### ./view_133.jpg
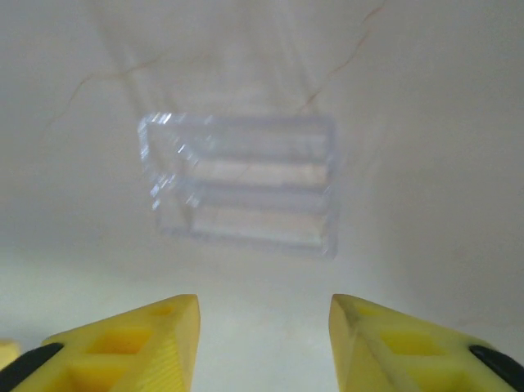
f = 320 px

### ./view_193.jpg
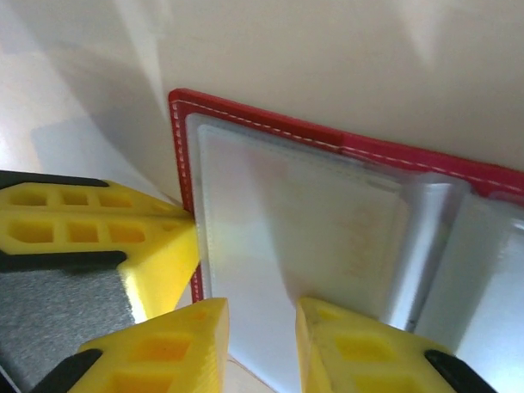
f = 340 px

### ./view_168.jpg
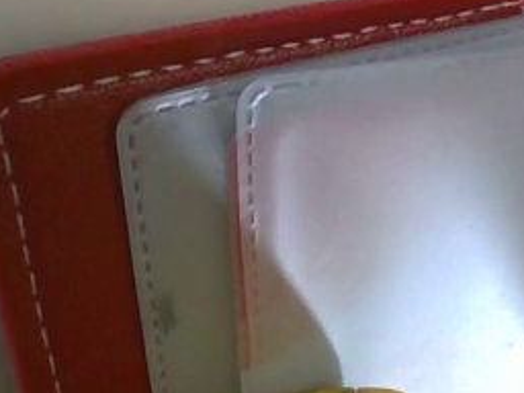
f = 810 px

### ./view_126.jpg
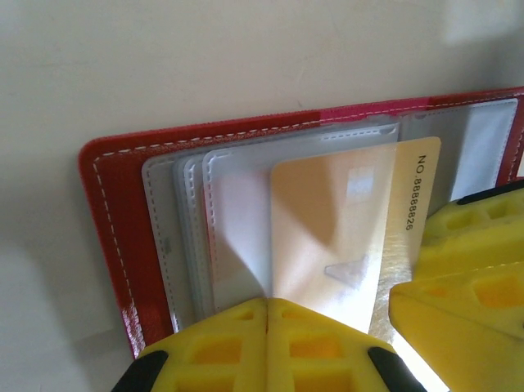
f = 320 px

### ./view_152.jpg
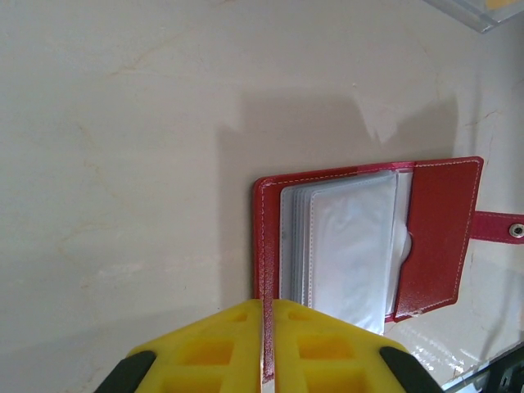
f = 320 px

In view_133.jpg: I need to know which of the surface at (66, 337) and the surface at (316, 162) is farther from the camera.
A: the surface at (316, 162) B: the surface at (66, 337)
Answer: A
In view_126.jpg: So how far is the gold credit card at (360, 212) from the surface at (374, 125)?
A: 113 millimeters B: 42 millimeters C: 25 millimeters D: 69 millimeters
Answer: C
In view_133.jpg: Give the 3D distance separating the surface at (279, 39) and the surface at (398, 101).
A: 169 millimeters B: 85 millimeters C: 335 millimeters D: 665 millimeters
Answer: B
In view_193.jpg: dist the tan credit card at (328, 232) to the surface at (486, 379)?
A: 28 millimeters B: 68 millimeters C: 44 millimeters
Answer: C
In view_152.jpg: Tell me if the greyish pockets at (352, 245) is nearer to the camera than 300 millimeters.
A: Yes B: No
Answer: A
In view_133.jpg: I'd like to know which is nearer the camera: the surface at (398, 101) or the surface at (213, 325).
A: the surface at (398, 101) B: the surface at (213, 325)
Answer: A
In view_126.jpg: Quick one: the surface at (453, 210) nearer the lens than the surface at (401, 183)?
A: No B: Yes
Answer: A
